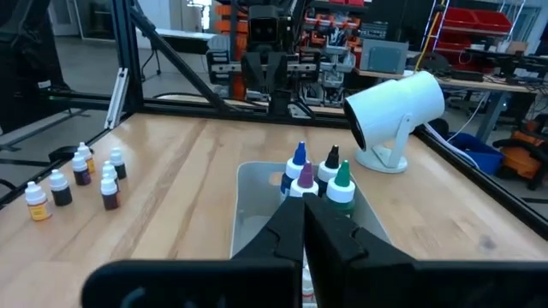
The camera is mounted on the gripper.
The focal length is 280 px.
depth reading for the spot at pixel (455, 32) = 142.5 inches.
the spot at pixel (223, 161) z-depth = 19.9 inches.
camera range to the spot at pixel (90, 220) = 13.3 inches.
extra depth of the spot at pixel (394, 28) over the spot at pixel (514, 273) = 138.6 inches.
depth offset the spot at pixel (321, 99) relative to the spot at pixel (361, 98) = 69.3 inches.
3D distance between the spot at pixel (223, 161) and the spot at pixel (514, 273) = 19.1 inches.
